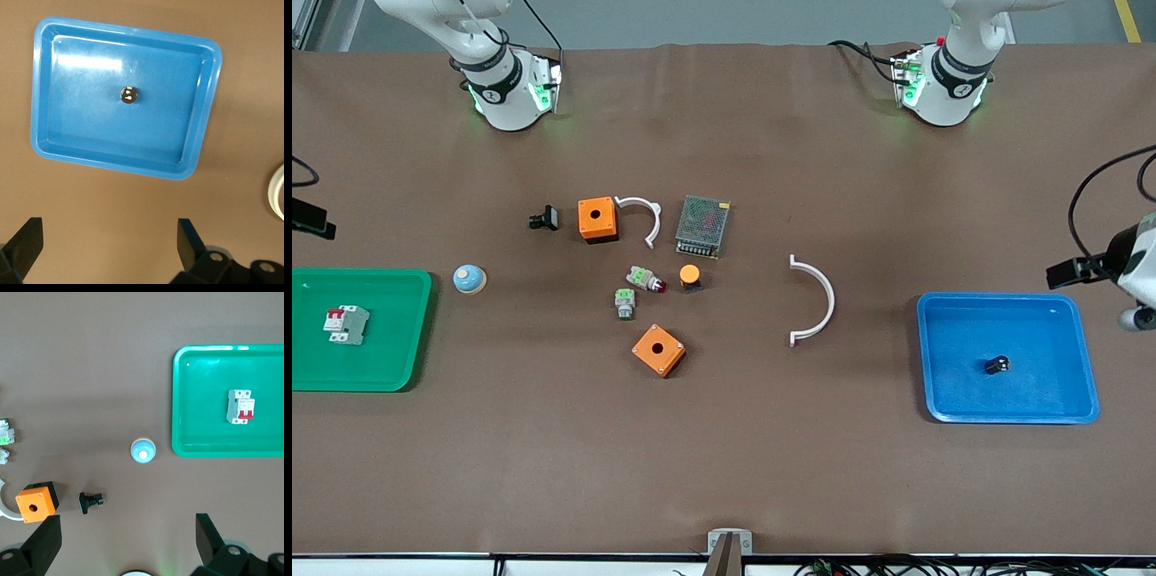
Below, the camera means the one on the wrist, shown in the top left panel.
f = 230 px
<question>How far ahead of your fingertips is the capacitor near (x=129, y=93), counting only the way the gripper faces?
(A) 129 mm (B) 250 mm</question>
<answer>B</answer>
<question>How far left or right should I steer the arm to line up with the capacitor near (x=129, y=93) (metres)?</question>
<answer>0.020 m to the right.</answer>
